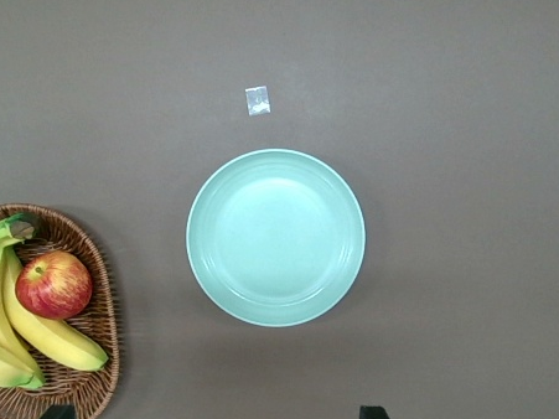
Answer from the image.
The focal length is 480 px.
true distance the spot at pixel [315, 156] to the pale green plate seen at [277, 238] = 102 millimeters.
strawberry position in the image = Strawberry not visible.
the spot at pixel [527, 311]–the brown wicker basket seen at [91, 257] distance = 499 millimeters.
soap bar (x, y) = Soap bar not visible.
